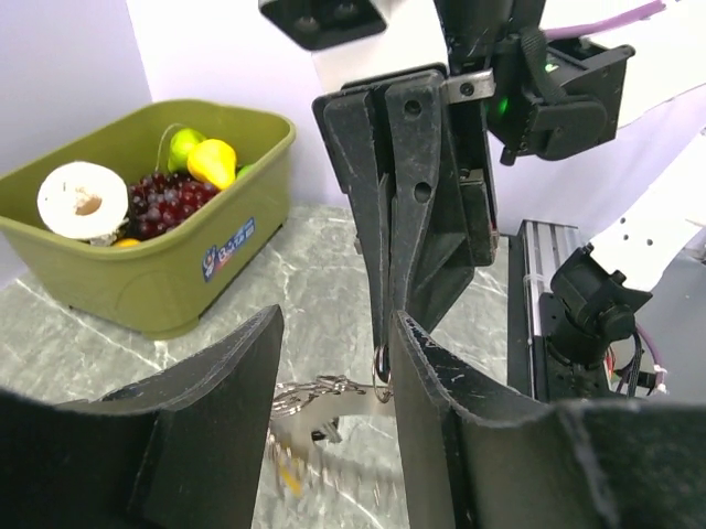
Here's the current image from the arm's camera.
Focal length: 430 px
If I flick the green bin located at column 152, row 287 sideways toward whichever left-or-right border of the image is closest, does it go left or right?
Left
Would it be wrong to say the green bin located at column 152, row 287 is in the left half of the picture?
No
